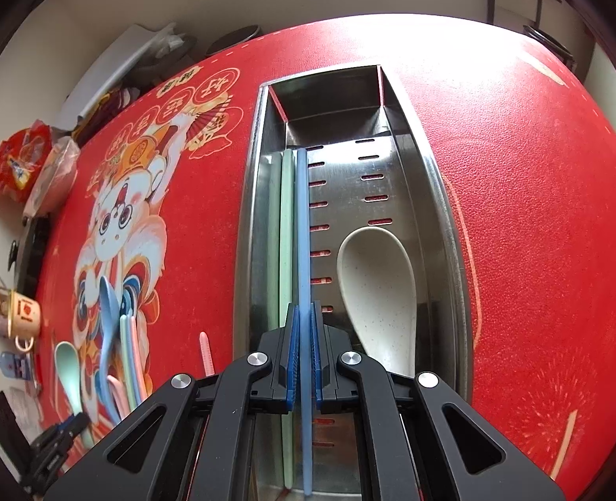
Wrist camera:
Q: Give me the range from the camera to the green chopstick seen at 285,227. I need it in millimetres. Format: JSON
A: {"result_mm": 142}
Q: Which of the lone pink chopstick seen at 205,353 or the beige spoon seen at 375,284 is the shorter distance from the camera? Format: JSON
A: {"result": "beige spoon"}
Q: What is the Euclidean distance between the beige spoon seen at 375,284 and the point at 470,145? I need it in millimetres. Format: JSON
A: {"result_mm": 129}
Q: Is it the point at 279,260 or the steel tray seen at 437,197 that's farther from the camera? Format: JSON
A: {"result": "point at 279,260"}
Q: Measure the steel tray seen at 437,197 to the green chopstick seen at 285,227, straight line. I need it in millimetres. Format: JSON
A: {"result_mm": 85}
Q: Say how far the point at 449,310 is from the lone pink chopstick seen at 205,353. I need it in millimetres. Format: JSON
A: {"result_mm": 138}
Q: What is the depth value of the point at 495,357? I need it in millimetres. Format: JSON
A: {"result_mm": 95}
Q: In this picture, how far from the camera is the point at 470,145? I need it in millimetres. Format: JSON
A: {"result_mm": 136}
